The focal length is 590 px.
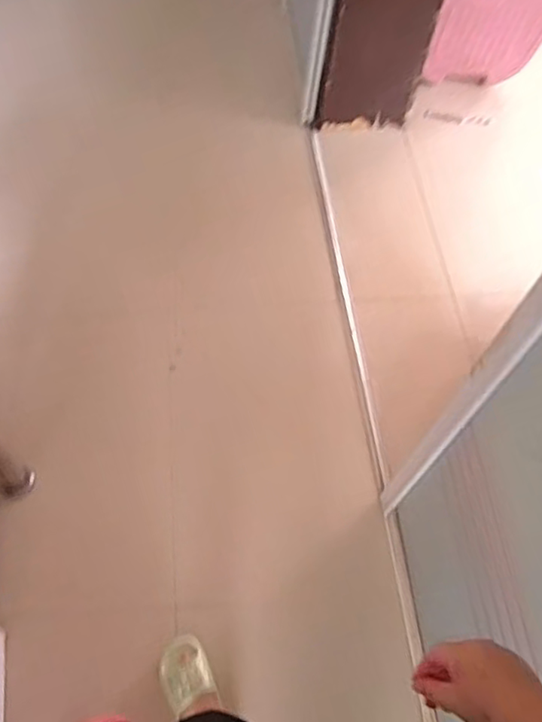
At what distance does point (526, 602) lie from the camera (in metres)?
0.794

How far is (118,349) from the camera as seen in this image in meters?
1.656

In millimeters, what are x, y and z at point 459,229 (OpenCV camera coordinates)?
(548, -381, 1879)

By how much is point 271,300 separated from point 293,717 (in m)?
1.086

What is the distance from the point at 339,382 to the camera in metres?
1.585

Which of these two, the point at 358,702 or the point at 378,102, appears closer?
the point at 358,702

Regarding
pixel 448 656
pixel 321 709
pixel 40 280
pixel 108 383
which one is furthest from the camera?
pixel 40 280

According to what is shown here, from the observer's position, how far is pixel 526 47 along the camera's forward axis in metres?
2.190

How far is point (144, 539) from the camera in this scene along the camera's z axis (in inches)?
51.12

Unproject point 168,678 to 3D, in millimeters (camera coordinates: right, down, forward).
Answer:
(-211, 646, 1123)

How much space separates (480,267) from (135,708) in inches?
56.45

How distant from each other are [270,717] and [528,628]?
2.085 ft

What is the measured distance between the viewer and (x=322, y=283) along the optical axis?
5.779ft

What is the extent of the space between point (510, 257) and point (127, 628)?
1.375 m

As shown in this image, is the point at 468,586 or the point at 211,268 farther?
the point at 211,268

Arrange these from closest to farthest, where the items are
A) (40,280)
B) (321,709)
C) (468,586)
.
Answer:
(468,586), (321,709), (40,280)

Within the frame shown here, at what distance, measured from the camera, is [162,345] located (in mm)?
1658

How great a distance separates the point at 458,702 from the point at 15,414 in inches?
50.70

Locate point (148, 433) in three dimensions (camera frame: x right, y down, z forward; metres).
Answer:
(-0.321, 0.190, 1.481)

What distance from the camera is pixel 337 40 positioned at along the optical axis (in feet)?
6.323

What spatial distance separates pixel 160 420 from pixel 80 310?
1.630 feet

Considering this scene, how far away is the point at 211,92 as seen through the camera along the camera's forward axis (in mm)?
2159

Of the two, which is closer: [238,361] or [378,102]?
[238,361]
